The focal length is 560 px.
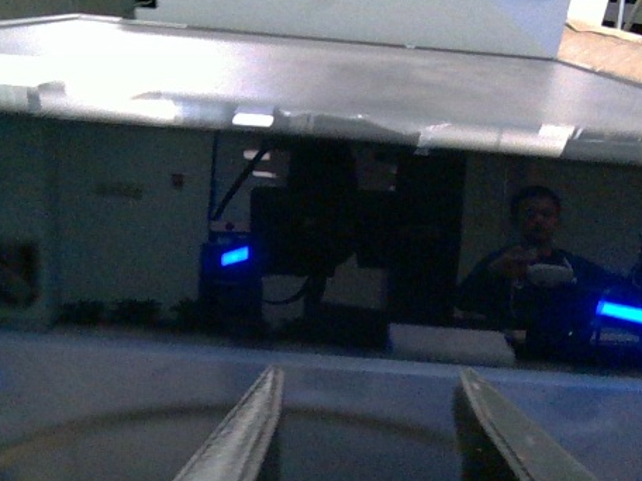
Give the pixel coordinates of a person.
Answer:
(537,253)

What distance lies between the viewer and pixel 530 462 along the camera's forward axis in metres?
0.072

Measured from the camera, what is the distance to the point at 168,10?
0.688 metres

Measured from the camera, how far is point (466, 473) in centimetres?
9.1

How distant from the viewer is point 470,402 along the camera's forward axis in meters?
0.090

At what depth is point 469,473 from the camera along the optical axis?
0.292 feet
